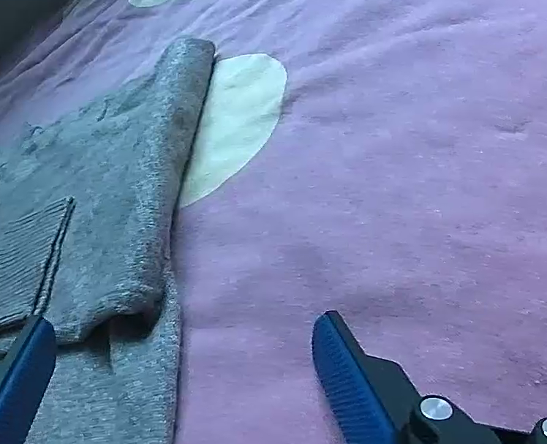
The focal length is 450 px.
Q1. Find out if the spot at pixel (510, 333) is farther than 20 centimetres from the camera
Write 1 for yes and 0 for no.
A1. 0

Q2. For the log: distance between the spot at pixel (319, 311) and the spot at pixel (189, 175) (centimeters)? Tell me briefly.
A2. That's roughly 9.7 centimetres.

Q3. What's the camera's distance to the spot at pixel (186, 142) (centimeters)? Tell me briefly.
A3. Close to 20.2 centimetres.

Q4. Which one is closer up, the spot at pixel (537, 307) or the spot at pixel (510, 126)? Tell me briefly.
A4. That would be the spot at pixel (537, 307).

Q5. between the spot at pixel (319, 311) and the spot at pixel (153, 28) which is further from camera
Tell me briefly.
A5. The spot at pixel (153, 28), it's more distant.

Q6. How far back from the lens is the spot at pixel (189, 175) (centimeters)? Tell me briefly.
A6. It's roughly 19.7 centimetres from the lens.

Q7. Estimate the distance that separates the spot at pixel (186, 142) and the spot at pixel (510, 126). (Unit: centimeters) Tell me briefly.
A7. About 13.8 centimetres apart.

